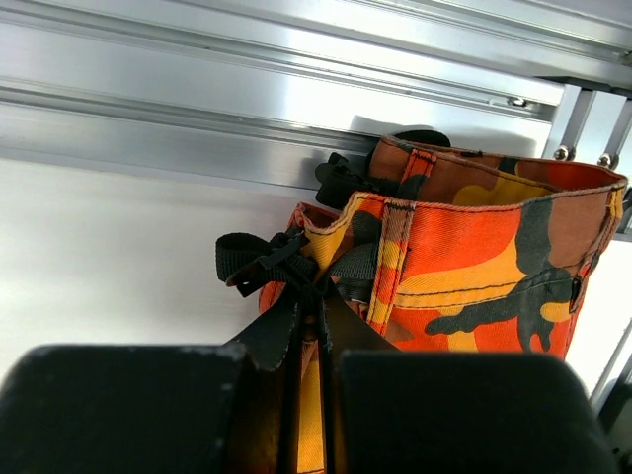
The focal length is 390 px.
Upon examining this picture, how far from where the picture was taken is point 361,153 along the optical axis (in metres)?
0.18

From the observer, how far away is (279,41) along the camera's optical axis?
162mm

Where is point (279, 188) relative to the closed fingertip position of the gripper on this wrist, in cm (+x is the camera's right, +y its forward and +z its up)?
(-1.4, 2.8, 4.0)

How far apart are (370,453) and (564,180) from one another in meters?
0.18

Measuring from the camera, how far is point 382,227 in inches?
5.22

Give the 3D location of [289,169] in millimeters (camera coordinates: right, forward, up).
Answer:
(-13, 178, 31)

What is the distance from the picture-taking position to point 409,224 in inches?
5.16

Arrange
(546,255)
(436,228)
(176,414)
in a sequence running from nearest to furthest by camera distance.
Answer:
1. (176,414)
2. (436,228)
3. (546,255)

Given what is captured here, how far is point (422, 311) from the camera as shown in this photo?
0.15 m

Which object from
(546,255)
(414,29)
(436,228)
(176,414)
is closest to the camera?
(176,414)

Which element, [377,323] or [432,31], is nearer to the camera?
[377,323]

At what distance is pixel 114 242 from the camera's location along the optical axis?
16.8 centimetres

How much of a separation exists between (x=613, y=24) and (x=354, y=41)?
5.68 inches

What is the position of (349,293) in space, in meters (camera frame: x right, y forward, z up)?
(0.011, 0.138, -0.020)

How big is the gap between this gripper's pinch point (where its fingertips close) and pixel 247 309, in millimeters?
54

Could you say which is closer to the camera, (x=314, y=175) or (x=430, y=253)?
(x=430, y=253)

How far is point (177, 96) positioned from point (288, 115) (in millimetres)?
47

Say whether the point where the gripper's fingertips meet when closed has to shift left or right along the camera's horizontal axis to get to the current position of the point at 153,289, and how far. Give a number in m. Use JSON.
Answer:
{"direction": "left", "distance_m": 0.073}

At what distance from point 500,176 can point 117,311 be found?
0.18 meters

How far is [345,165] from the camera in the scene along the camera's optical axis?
0.524 feet

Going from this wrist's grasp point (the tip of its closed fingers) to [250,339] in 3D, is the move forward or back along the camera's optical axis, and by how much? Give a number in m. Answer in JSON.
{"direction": "back", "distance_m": 0.064}

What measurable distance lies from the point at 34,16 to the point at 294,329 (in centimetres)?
15.1

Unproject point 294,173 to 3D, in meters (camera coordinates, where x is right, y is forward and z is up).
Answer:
(-0.011, 0.179, 0.029)

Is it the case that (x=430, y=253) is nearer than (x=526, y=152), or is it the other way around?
(x=430, y=253)

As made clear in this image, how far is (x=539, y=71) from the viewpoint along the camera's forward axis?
0.653ft

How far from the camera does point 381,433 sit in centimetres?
3.3
